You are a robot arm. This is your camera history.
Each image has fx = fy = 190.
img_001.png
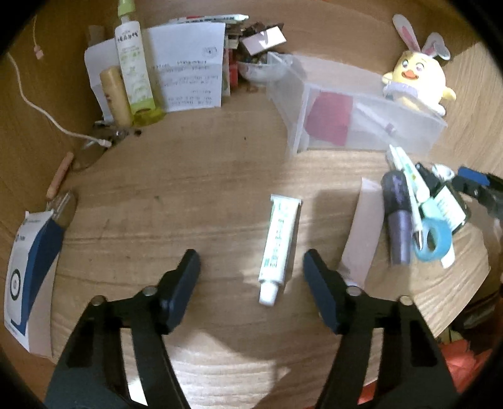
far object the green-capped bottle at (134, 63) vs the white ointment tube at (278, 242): green-capped bottle
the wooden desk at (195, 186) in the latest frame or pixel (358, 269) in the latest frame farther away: wooden desk at (195, 186) in the latest frame
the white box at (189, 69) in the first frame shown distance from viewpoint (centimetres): 21.0
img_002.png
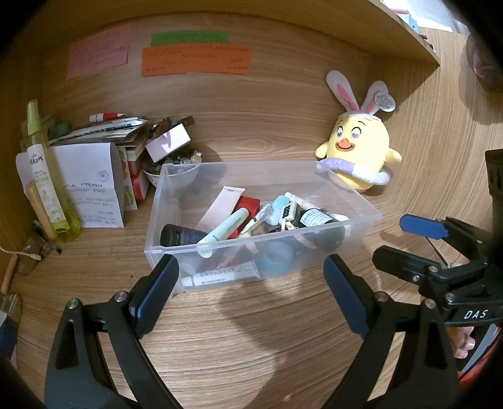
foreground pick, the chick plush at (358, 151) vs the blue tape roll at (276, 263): blue tape roll
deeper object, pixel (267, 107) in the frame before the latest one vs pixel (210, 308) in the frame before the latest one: pixel (267, 107) in the frame before the latest one
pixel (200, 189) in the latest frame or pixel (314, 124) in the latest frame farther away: pixel (314, 124) in the latest frame
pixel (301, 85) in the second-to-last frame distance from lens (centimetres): 13.9
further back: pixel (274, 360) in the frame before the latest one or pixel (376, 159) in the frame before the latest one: pixel (376, 159) in the frame before the latest one
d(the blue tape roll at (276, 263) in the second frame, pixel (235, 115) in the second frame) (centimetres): 29.9
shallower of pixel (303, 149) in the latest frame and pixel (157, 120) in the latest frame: pixel (157, 120) in the latest frame
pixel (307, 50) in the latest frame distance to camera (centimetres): 30.8
